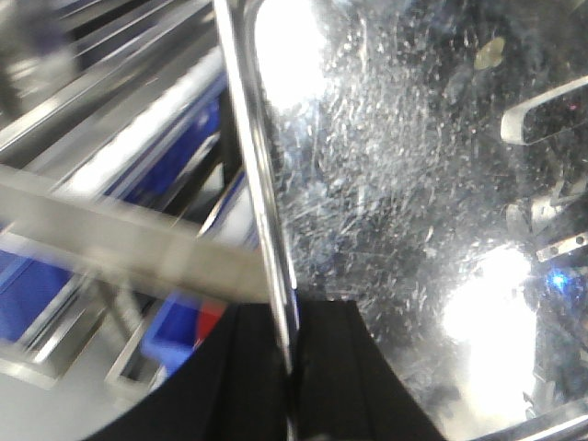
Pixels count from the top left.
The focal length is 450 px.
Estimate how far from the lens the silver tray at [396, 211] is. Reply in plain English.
About 6.1in from the camera.
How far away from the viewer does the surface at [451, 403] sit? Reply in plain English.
The depth is 6.9in.
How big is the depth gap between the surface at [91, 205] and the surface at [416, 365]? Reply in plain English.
Roughly 8.5in.
